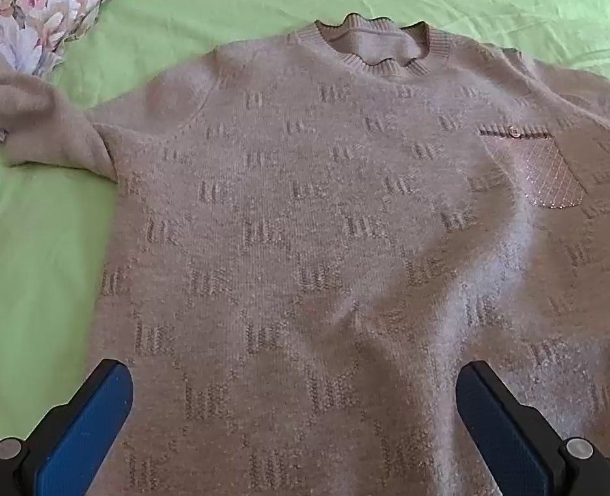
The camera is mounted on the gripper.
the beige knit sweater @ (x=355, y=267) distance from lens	247 millimetres
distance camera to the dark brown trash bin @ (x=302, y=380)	No dark brown trash bin visible
